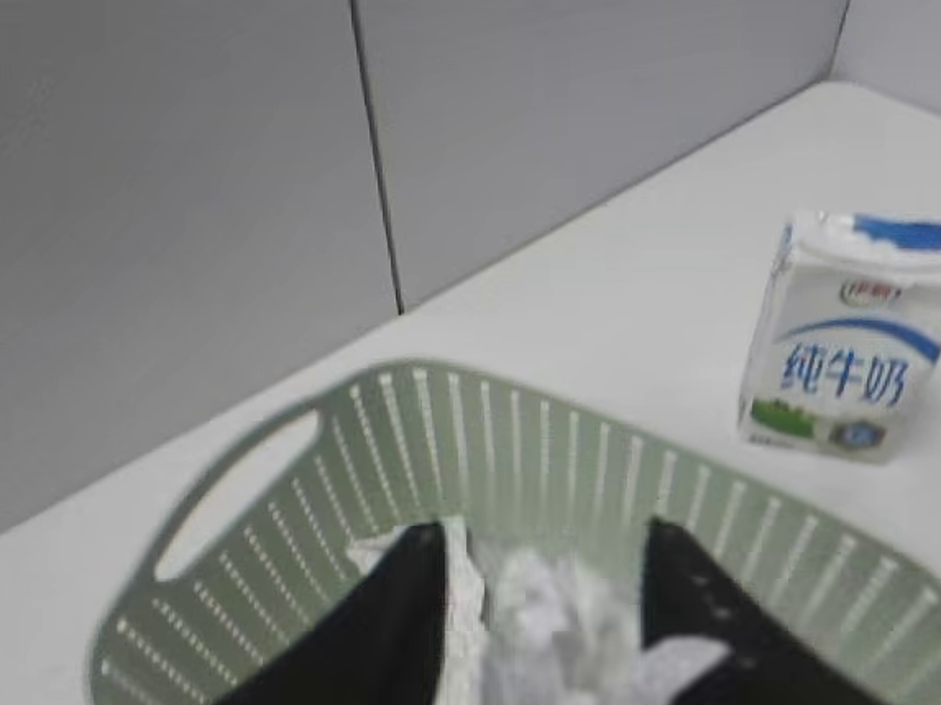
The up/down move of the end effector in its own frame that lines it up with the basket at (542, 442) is 0.05 meters down.
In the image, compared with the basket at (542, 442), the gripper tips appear lower.
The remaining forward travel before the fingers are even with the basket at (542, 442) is 0.15 meters.
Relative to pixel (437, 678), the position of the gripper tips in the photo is higher.
